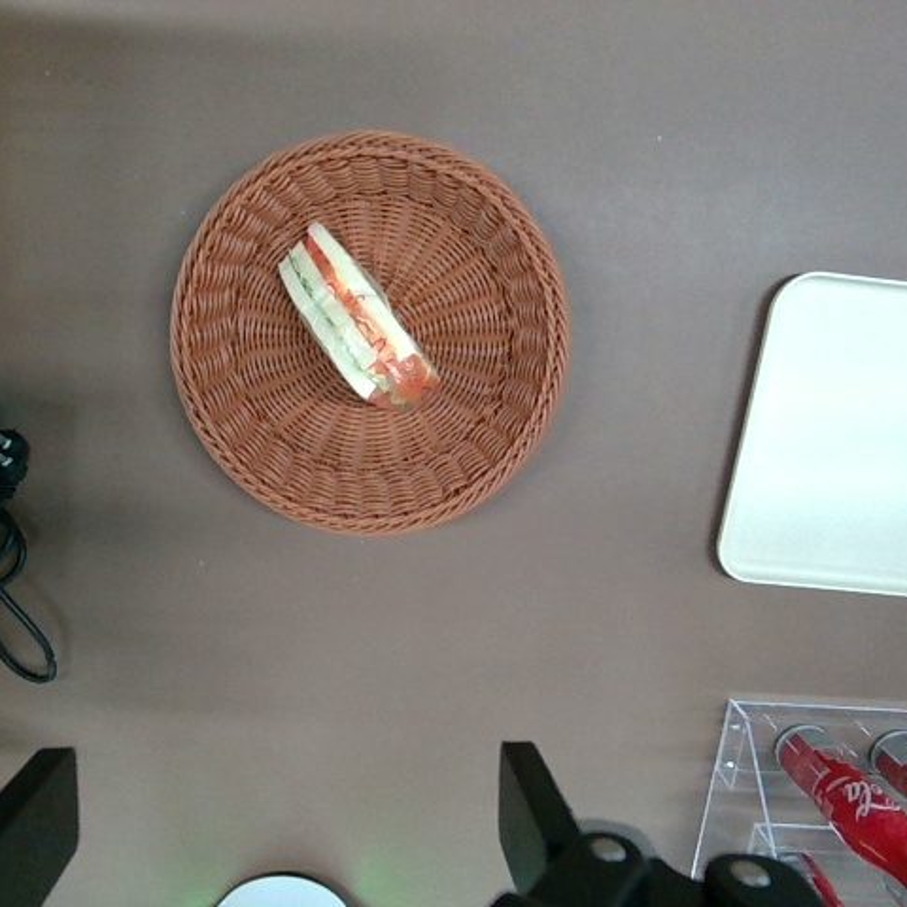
Query: What depth does the camera see the sandwich at, in centimeters? Round it.
Result: It's about 51 cm away.
Query: Camera-to-basket range, in centimeters? Round it.
Result: 58 cm from the camera.
Query: Edge to edge, how wide is the basket, in centimeters? Round it.
Result: My estimate is 30 cm.
